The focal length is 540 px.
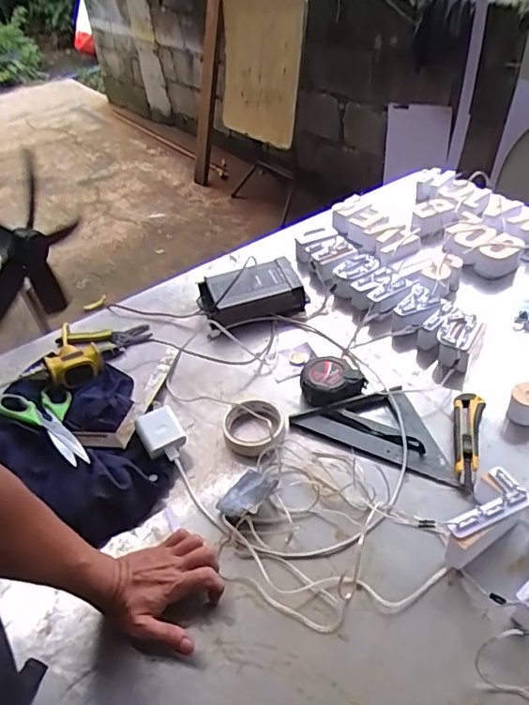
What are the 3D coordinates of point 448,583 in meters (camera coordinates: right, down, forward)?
(0.206, 0.259, 0.605)

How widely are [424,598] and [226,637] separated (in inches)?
8.70

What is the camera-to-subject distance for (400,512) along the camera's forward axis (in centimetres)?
67.0

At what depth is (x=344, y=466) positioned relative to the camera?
72.6 cm

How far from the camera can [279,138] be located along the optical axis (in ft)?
9.105

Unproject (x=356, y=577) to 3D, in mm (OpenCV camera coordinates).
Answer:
(106, 257, 619)

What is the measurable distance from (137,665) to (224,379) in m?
0.412

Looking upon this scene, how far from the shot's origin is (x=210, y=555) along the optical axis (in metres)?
0.619

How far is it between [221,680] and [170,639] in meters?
0.068

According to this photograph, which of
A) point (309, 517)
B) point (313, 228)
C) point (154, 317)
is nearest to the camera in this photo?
point (309, 517)

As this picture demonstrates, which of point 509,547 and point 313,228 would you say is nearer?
point 509,547

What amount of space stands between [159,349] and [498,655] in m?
0.666

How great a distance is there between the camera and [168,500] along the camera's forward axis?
0.749m

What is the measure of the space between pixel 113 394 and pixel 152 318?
229 millimetres

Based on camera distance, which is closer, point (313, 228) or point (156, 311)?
point (156, 311)

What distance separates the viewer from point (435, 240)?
3.720 feet

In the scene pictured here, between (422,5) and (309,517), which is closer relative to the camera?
(309,517)

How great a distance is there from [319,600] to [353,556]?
2.52 inches

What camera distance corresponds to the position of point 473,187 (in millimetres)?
1245

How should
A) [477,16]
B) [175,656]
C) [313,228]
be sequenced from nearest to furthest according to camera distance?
[175,656] < [313,228] < [477,16]

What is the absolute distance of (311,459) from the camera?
737 mm

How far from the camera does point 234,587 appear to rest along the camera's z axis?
624 mm

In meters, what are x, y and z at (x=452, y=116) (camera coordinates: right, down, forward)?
(0.780, -0.978, 2.243)
